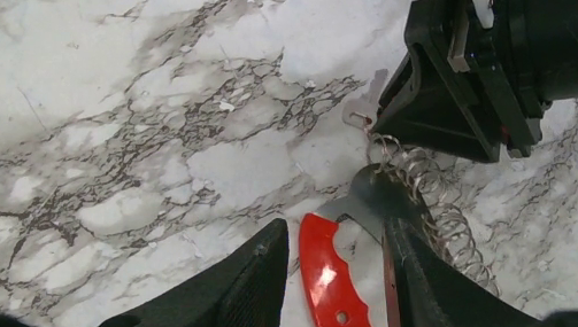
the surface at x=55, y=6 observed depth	0.319 meters.
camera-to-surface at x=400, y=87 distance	0.294 meters.
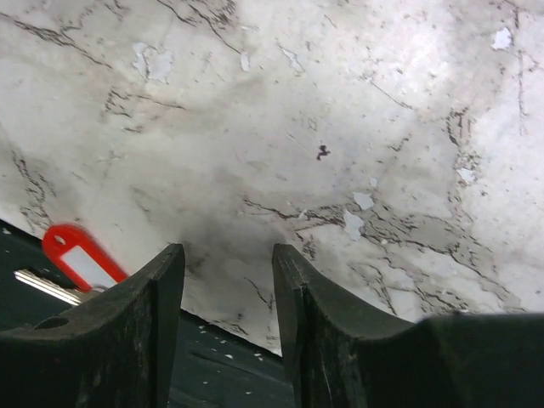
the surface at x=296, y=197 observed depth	0.142 meters.
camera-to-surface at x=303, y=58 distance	0.123 meters.
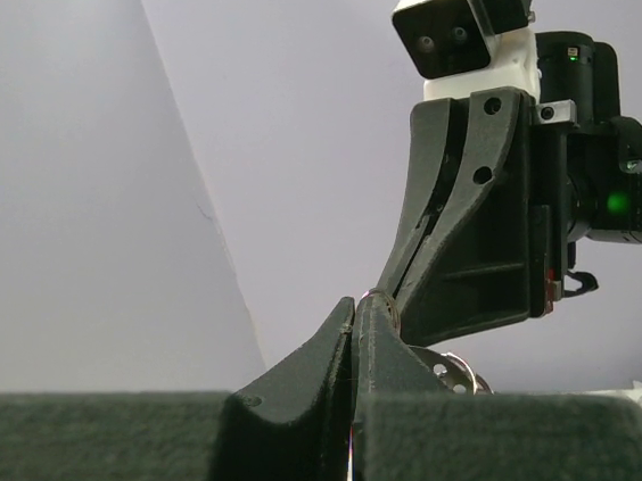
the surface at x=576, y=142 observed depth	0.268 meters.
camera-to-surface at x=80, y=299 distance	0.734 meters.
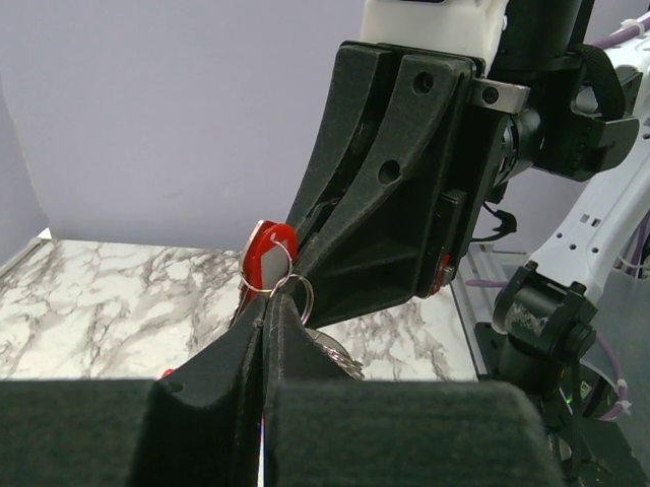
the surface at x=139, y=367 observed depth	0.520 meters.
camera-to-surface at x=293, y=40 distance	0.641 meters.
